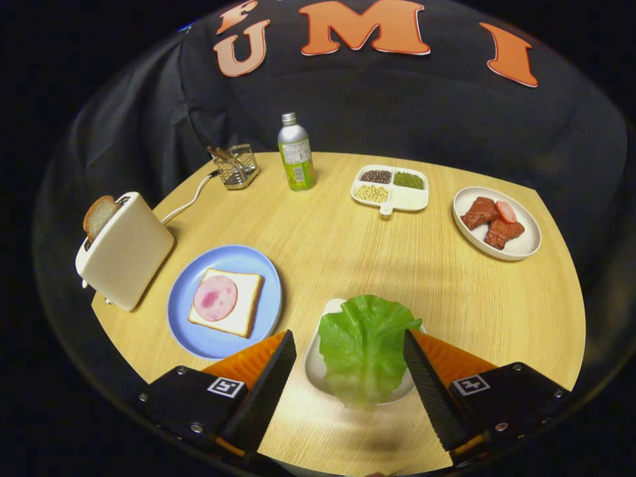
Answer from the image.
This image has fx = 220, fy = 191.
Determine whether pixel (x=479, y=240) is positioned farther from the camera than pixel (x=232, y=389).
yep
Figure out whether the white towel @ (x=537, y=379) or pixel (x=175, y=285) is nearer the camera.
not in frame
Pixel (x=216, y=211) nearer to the lens than pixel (x=352, y=283)?
nope
Distance of the lettuce leaf @ (x=364, y=345) from camera < 7.6 centimeters?
nope
